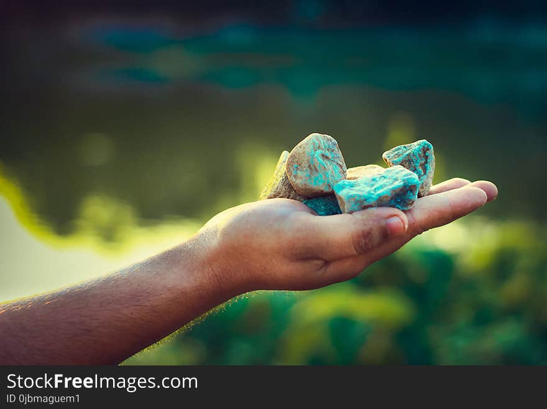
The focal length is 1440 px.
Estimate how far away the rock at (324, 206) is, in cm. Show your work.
Edge pixels: (304, 204), (336, 199)
Physical size ≈ 1.8 cm
Size in pixels = sqrt((336 - 304)^2 + (204 - 199)^2) = 32 px
Distance from the camera = focal length * physical size / size in pixels = 1440 * 1.8 / 32 = 81.0 cm
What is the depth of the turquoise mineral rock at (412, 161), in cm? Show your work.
Edge pixels: (418, 140), (418, 197)
Physical size ≈ 3.3 cm
Size in pixels = 197 - 140 = 57 px
Distance from the camera = focal length * physical size / size in pixels = 1440 * 3.3 / 57 = 83.4 cm
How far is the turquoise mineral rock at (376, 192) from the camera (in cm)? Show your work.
Edge pixels: (333, 190), (419, 186)
Physical size ≈ 4.7 cm
Size in pixels = sqrt((419 - 333)^2 + (190 - 186)^2) = 86 px
Distance from the camera = focal length * physical size / size in pixels = 1440 * 4.7 / 86 = 78.7 cm
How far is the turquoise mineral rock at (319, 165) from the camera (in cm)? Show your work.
Edge pixels: (315, 133), (315, 196)
Physical size ≈ 3.6 cm
Size in pixels = 196 - 133 = 63 px
Distance from the camera = focal length * physical size / size in pixels = 1440 * 3.6 / 63 = 82.3 cm
